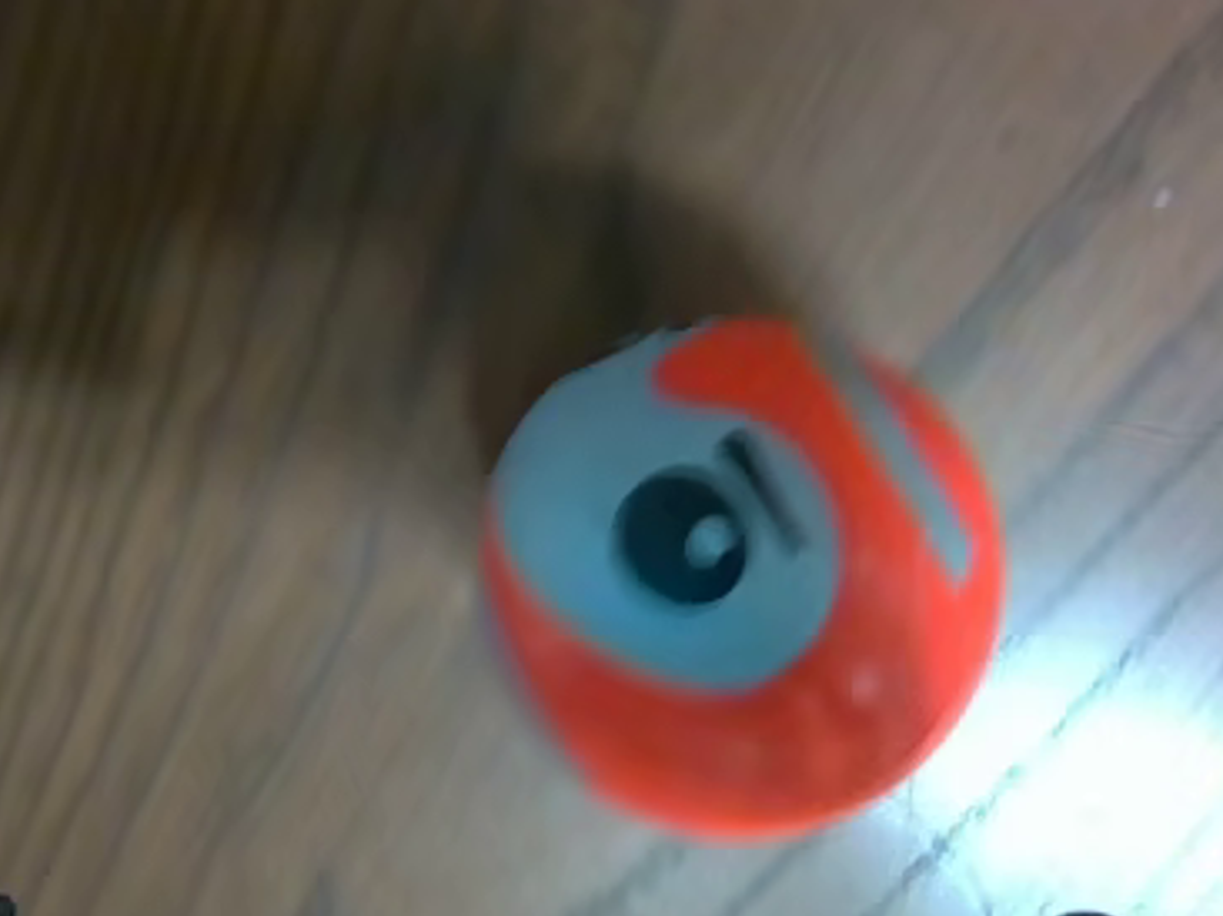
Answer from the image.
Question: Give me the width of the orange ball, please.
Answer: About 2.0 inches.

